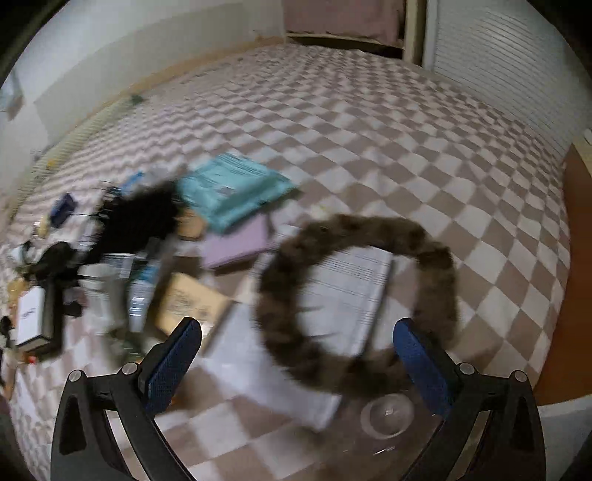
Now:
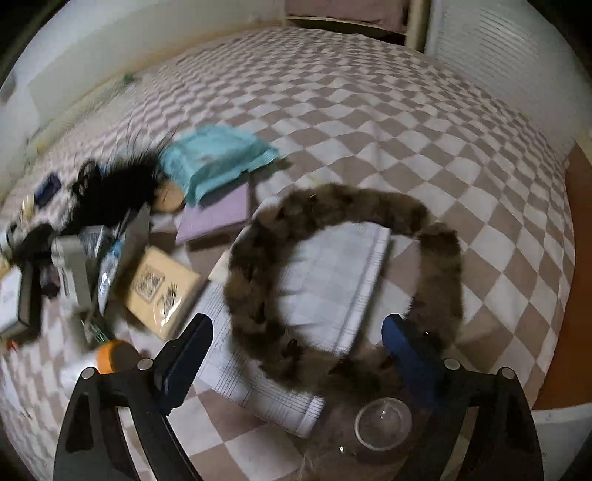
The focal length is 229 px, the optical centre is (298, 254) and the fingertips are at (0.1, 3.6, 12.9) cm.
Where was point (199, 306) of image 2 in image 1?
[227, 324]
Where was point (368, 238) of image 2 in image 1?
[372, 261]
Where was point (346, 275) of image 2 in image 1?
[354, 294]
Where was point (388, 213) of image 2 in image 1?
[390, 237]
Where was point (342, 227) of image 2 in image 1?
[350, 252]
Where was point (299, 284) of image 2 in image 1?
[315, 302]
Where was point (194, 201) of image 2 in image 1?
[216, 230]
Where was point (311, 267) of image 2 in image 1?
[324, 287]
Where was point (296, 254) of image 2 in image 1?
[311, 277]
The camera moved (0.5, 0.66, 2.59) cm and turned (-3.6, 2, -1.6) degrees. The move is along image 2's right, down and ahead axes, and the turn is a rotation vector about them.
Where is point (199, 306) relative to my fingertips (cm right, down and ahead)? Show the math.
In image 1: (227, 324)
Lens distortion: too large to triangulate
Estimated depth ≈ 13.5 cm
Right of the camera ≈ -6.3 cm
Down from the camera ≈ 3.4 cm
From the fingertips = (right, down, depth) − fingertips = (-6.3, 3.4, 13.5) − (0.1, 3.6, 12.9) = (-6.4, -0.2, 0.6) cm
Would the fingertips close on that exact spot? no
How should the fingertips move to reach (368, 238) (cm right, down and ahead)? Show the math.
In image 1: (372, 261)
Lens distortion: small
Without the rotation = (372, 261) rotated by (3.6, -2, 1.6) degrees = (363, 249)
Parallax in y = 249 − 238 = 11 px
Pixels from centre = 249 − 254 = -5 px
Depth = (focal length × move down − pixels from centre × move ahead) ÷ parallax = (229 × 0.66 − (-5) × 2.59) ÷ 11 = (151.14 − (-12.95)) ÷ 11 = 164.09 ÷ 11 = 14.9 cm
Right of the camera ≈ 4.7 cm
Down from the camera ≈ -1.1 cm
From the fingertips = (right, down, depth) − fingertips = (4.7, -1.1, 14.9) − (0.1, 3.6, 12.9) = (4.6, -4.7, 2.0) cm
Would the fingertips close on that exact spot? no
